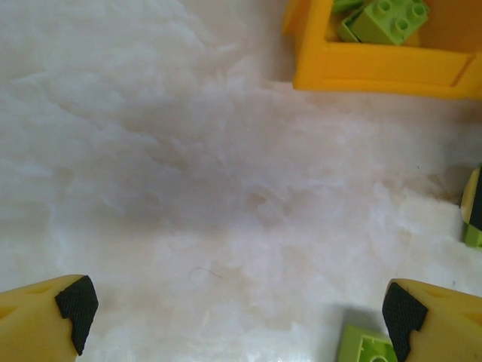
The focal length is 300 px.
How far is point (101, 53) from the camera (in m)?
0.195
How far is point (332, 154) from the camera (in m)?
0.207
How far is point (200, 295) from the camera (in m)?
0.183
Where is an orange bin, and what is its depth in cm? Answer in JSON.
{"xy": [439, 62], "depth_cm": 17.8}
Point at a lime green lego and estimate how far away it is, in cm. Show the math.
Location: (387, 22)
Edge pixels: (354, 22), (424, 22)
Apparent span = 424 - 354 = 70 px
True span: about 4.3 cm
Distance from the camera = focal length * true span / apparent span = 300 * 4.3 / 70 = 18.4 cm
